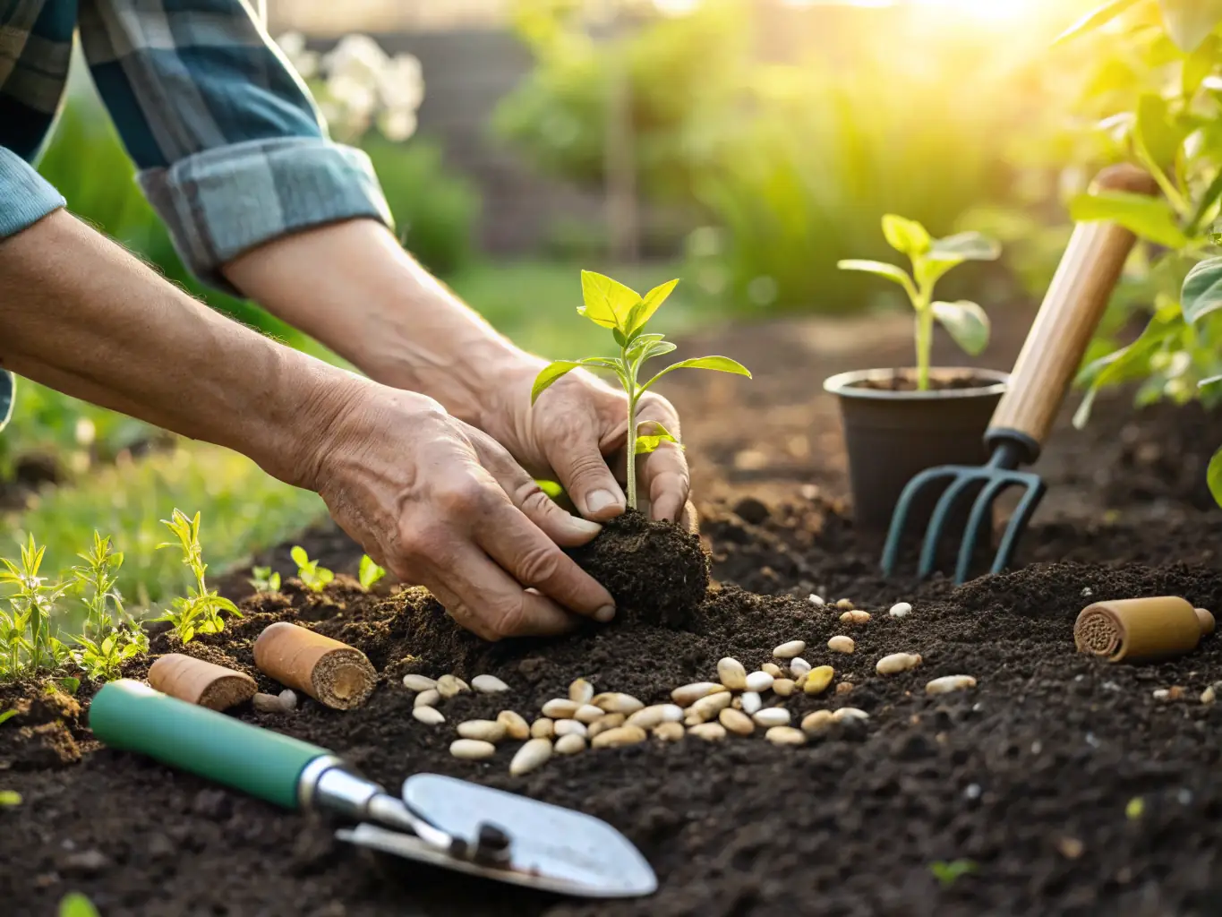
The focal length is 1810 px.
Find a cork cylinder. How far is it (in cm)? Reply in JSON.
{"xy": [1141, 629], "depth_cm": 85.9}
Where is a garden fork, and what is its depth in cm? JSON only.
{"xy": [1029, 392], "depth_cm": 110.3}
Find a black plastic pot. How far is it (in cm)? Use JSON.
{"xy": [911, 438], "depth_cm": 115.4}
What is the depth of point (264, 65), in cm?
112.9
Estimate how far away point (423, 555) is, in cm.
89.0
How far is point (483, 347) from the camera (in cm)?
106.3
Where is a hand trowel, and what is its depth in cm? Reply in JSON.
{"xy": [382, 816], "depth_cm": 76.6}
